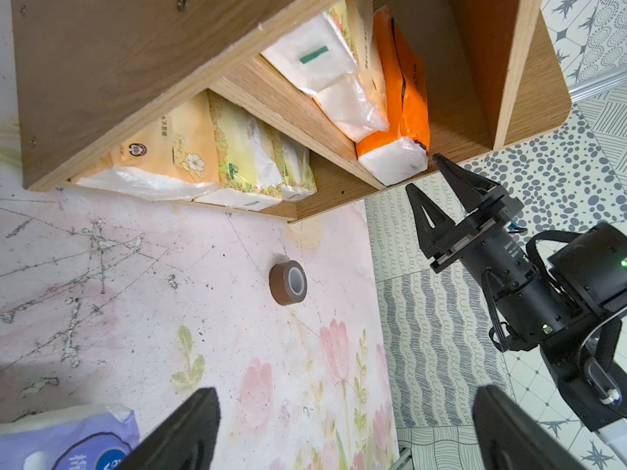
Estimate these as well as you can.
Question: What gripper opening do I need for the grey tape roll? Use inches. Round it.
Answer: about 2 inches

